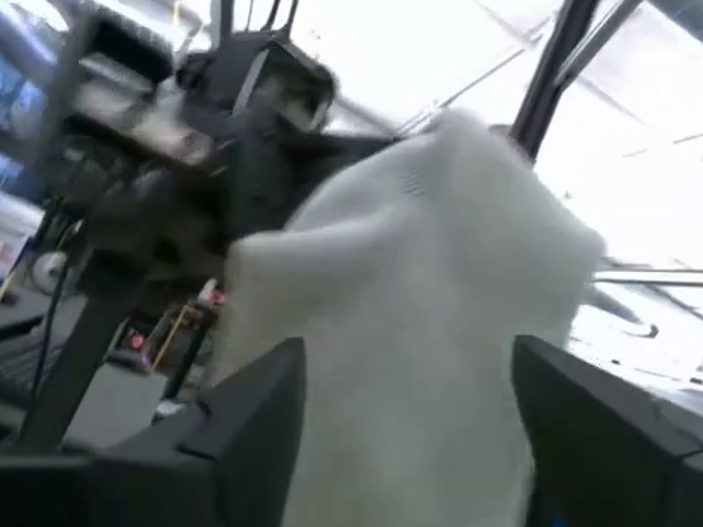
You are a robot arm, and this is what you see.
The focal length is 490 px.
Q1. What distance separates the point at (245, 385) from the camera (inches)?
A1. From the viewpoint of this photo, the point at (245, 385) is 3.1 in away.

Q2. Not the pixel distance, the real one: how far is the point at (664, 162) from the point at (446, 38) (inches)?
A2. Taking depth into account, the point at (664, 162) and the point at (446, 38) are 65.5 in apart.

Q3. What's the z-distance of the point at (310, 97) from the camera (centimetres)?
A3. Measured from the camera, the point at (310, 97) is 24.4 cm away.

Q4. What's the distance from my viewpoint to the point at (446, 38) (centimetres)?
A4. The range from the camera to the point at (446, 38) is 302.6 cm.

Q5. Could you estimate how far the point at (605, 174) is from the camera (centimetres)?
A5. Relative to the camera, the point at (605, 174) sits at a depth of 356.4 cm.

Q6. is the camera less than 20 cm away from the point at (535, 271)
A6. Yes

